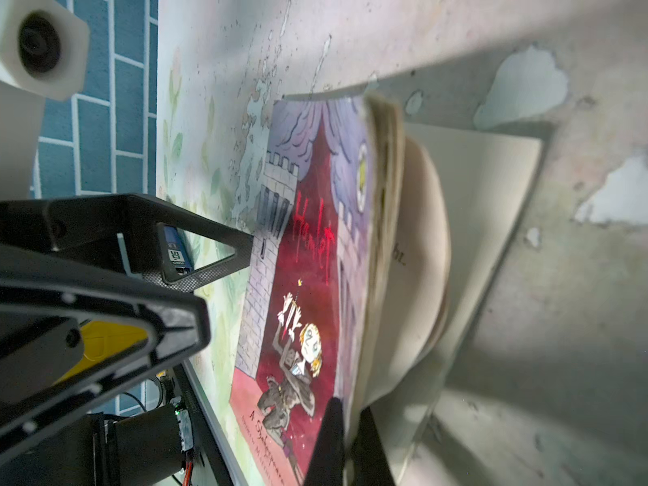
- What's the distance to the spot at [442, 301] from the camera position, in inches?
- 3.2 inches.
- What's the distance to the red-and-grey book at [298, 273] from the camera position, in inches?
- 5.0 inches.
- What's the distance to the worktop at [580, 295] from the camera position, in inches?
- 2.3 inches.
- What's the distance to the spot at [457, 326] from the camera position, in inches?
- 3.1 inches.
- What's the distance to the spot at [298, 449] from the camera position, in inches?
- 4.9 inches.
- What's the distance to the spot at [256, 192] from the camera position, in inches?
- 7.2 inches.
